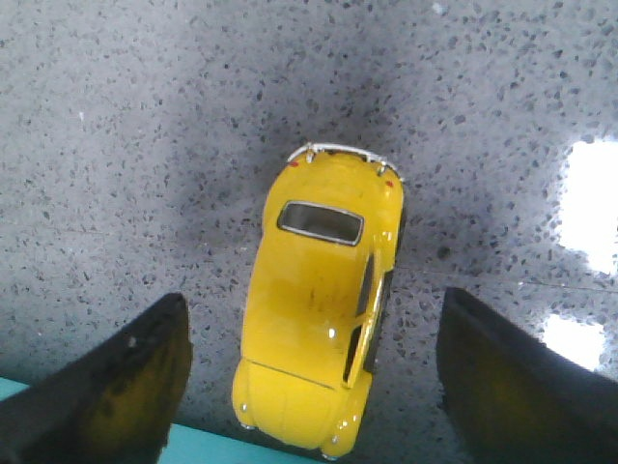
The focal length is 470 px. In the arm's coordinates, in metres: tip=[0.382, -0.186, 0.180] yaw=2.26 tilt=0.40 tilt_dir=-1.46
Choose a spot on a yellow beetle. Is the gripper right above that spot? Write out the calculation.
Yellow beetle: pixel (333, 210)
Going straight down, the gripper lands at: (333, 316)
Offset right in the image ≈ -0.003 m
Offset up in the image ≈ 0.029 m
Image right, in the arm's axes = (cos(yaw), sin(yaw)) = (cos(2.26), sin(2.26)) = (-0.636, 0.772)
Image up, in the arm's axes = (-sin(yaw), cos(yaw)) = (-0.772, -0.636)
Move = offset right × image right + offset up × image up = -0.003 × (-0.636, 0.772) + 0.029 × (-0.772, -0.636) = (-0.020, -0.021) m
New position = tip + move = (0.382, -0.186) + (-0.020, -0.021) = (0.362, -0.207) m
Distance to move = √((-0.020)² + (-0.021)²) = 0.029 m
Lined up (within 0.02 m)? 0.029 ≥ 0.02, so no
